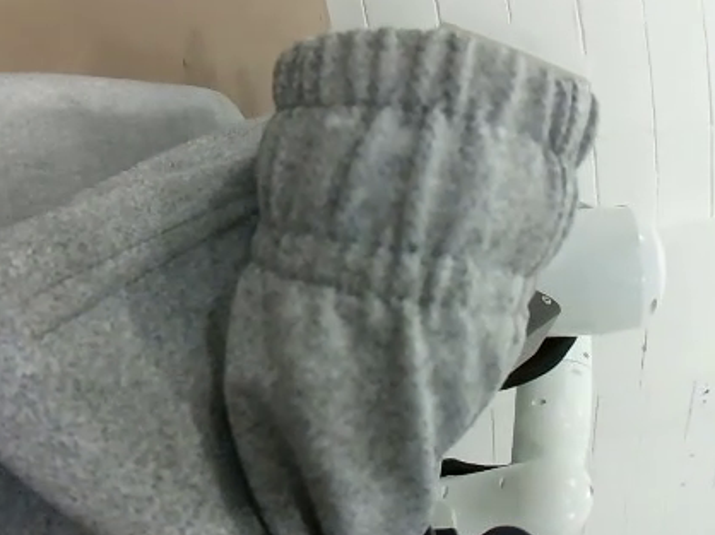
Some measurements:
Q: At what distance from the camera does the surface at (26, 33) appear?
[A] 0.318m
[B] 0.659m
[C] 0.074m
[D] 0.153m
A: [D]
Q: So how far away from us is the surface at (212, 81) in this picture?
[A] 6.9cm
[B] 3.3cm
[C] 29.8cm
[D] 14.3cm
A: [C]
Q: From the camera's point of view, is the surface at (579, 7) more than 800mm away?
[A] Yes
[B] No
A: [A]
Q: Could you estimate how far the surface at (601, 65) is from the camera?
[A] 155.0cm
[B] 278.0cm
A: [A]
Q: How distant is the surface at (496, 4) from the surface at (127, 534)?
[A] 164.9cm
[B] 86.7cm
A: [A]
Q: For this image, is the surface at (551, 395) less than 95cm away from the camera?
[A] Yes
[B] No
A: [A]
